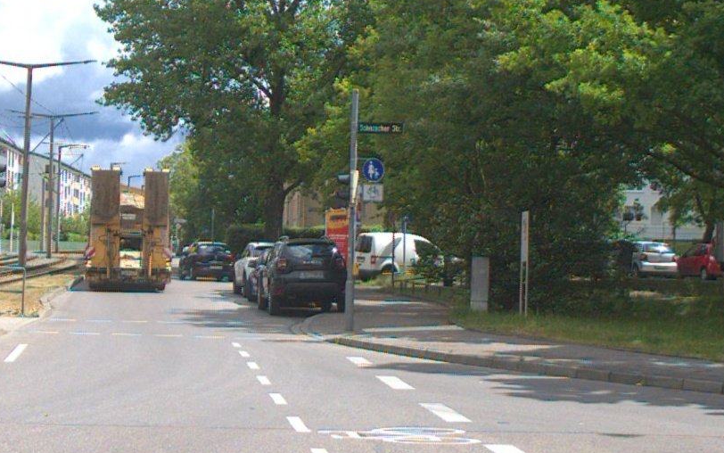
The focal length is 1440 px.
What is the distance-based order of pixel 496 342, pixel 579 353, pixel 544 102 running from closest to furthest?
1. pixel 579 353
2. pixel 496 342
3. pixel 544 102

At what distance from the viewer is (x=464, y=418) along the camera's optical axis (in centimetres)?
1333

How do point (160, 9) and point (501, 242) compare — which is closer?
point (501, 242)

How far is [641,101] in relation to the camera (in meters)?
27.1

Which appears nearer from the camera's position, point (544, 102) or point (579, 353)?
point (579, 353)

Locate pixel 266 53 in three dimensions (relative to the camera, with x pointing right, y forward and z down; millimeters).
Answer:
(-4191, 62824, -7246)

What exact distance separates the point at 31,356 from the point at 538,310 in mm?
13801

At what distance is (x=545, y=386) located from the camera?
54.8 feet

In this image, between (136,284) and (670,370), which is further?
(136,284)

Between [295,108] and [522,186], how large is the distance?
34.5 meters

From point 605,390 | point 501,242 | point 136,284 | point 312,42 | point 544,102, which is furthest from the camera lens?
point 312,42

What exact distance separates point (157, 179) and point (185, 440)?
3098 cm

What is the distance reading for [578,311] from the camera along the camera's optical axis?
2974cm

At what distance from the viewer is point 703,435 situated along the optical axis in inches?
504

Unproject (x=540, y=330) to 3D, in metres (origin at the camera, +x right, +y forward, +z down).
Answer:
(2.99, 24.77, 1.67)

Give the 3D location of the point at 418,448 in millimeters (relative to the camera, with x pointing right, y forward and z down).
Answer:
(434, 11349, 1653)

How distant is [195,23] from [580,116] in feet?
129

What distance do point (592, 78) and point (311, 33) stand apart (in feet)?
128

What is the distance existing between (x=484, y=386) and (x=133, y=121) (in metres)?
51.5

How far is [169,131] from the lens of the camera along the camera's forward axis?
212ft

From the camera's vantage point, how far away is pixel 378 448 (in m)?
11.3

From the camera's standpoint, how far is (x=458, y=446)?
11592mm

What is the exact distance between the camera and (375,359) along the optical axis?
20.1 metres
